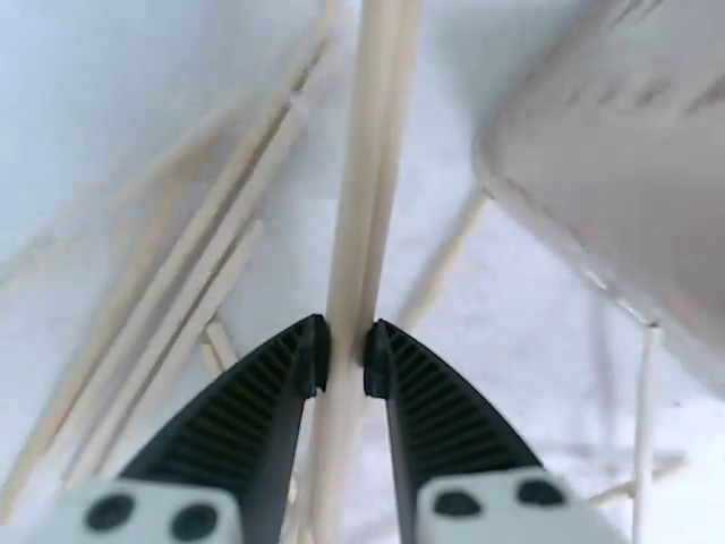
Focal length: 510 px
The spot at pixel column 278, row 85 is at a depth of 155 mm.
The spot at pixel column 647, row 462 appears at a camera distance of 192 mm.
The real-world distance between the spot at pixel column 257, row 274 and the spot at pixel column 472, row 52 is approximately 98 mm.
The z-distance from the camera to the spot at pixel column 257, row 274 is 174 mm.
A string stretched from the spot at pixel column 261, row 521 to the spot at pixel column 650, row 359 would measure 149 mm.
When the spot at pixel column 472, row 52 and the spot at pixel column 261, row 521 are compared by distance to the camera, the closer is the spot at pixel column 261, row 521.
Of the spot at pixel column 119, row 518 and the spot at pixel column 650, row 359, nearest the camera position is the spot at pixel column 119, row 518.
